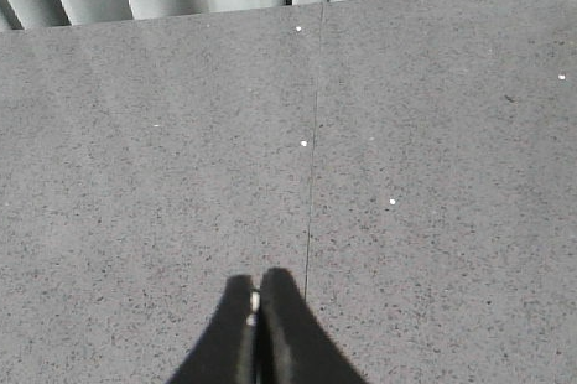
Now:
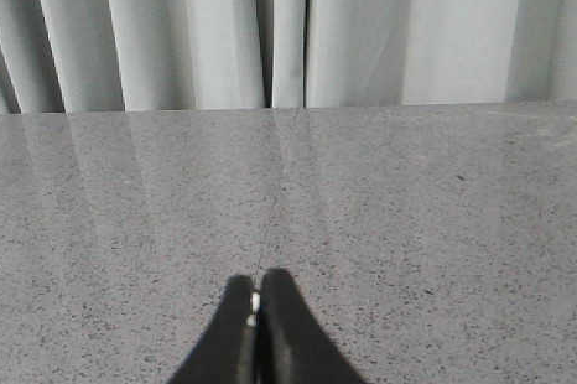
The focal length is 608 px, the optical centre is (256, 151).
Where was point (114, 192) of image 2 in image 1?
[145, 140]
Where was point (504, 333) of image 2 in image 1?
[564, 309]
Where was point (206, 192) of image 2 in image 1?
[240, 135]
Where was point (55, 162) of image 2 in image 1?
[75, 101]
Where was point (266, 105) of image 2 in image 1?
[287, 2]
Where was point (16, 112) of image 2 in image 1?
[18, 28]
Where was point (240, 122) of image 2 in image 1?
[262, 28]
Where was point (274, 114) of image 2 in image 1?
[297, 15]
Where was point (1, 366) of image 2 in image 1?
[81, 370]
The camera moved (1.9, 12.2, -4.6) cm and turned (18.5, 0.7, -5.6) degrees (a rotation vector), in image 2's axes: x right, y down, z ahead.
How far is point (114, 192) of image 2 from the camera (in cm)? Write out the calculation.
Same point in image 1: (145, 140)
Lens distortion: small
Corrected for the turn = (145, 140) rotated by (-18.5, -0.7, 5.6) degrees = (124, 330)
Parallax in y = 330 − 192 = 138 px
Pixels from centre = 330 − 151 = 179 px
Depth = (focal length × move down − pixels from centre × move ahead) ÷ parallax = (608 × 12.2 − 179 × (-4.6)) ÷ 138 = (7417.6 − (-823.4)) ÷ 138 = 8241 ÷ 138 = 59.7 cm
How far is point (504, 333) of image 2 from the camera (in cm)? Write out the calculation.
Same point in image 1: (564, 309)
Lens distortion: small
Corrected for the turn = (564, 309) rotated by (-18.5, -0.7, 5.6) degrees = (574, 581)
Parallax in y = 581 − 333 = 248 px
Pixels from centre = 581 − 151 = 430 px
Depth = (focal length × move down − pixels from centre × move ahead) ÷ parallax = (608 × 12.2 − 430 × (-4.6)) ÷ 248 = (7417.6 − (-1978)) ÷ 248 = 9395.6 ÷ 248 = 37.9 cm
